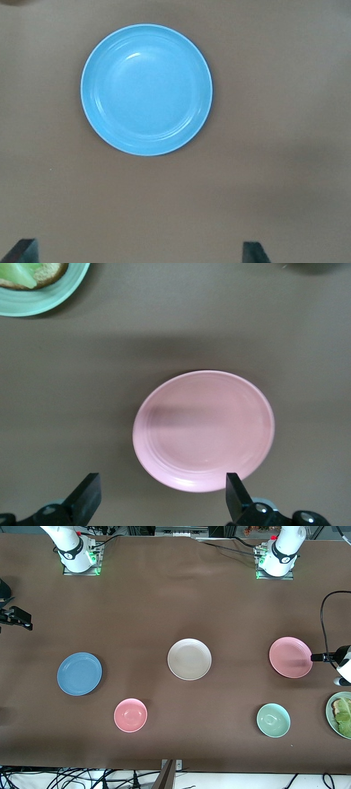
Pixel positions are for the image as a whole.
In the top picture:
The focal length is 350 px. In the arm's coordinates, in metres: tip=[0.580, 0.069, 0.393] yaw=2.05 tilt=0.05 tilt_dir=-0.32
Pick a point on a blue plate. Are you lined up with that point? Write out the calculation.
Blue plate: pixel (145, 91)
Spot straight below the gripper: (166, 123)
Gap right in the picture ≈ -0.032 m
Gap up in the picture ≈ 0.051 m
Picture right, in the arm's axes = (cos(yaw), sin(yaw)) = (cos(2.05), sin(2.05)) = (-0.461, 0.887)
Picture up, in the arm's axes = (-sin(yaw), cos(yaw)) = (-0.887, -0.461)
Move = gap right * picture right + gap up * picture up = -0.032 * (-0.461, 0.887) + 0.051 * (-0.887, -0.461) = (-0.030, -0.052) m
Goal = tip + move = (0.580, 0.069) + (-0.030, -0.052) = (0.550, 0.017) m
Distance to move = sqrt((-0.030)^2 + (-0.052)^2) = 0.060 m
Lined up (within 0.02 m)? 0.060 >= 0.02, so no
